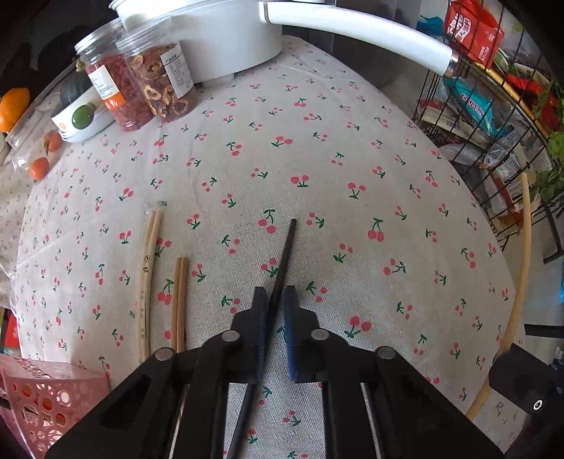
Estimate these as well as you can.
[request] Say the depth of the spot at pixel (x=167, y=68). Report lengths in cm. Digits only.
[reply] 14.3
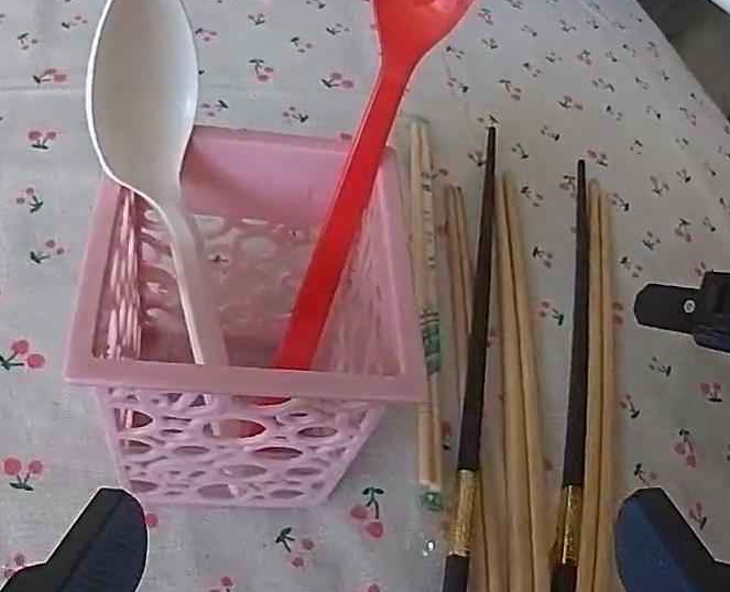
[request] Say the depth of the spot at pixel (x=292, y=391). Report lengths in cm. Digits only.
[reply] 14.5
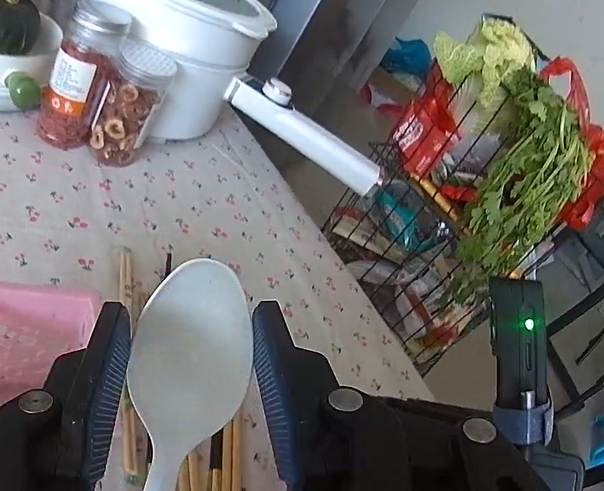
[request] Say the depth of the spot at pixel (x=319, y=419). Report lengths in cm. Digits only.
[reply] 7.4
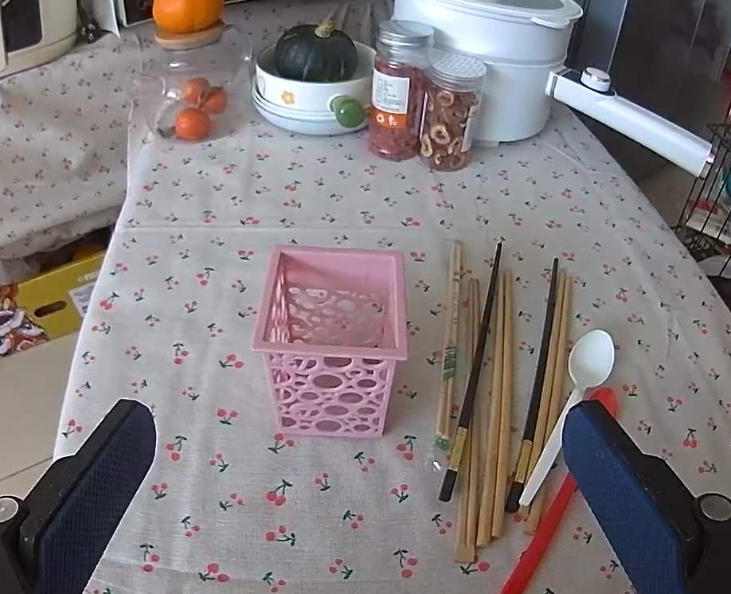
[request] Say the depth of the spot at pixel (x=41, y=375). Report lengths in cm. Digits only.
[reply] 65.9
